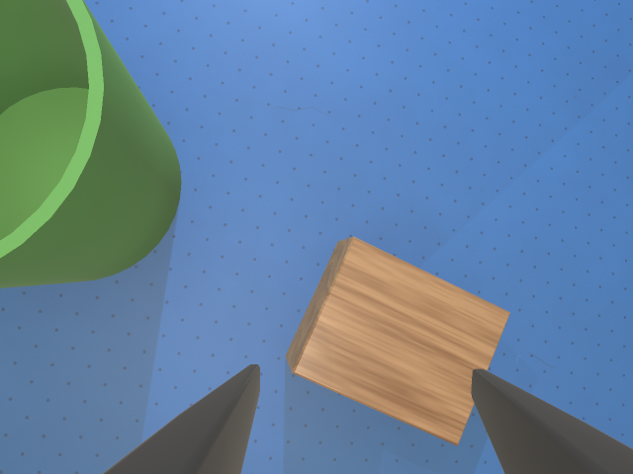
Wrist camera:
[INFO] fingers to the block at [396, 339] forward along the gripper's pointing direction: 4.2 cm.
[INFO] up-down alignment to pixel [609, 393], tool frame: Down: 5.1 cm.
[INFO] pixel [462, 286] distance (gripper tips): 10.2 cm.
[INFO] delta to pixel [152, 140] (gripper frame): Left: 6.8 cm / up: 7.0 cm / forward: 2.1 cm.
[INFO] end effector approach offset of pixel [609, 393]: 8.7 cm.
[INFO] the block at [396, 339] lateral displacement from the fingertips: Right: 1.5 cm.
